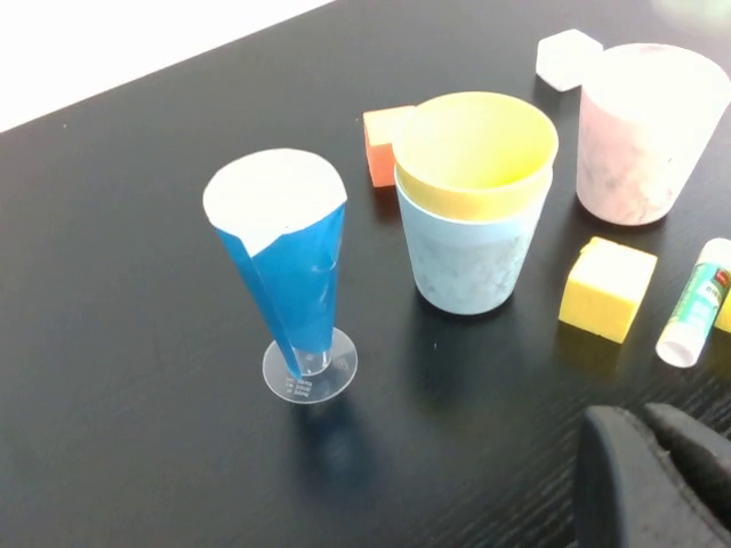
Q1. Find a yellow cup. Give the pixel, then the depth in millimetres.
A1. (474, 150), 371mm

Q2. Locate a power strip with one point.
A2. not found

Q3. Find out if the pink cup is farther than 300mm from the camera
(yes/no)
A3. yes

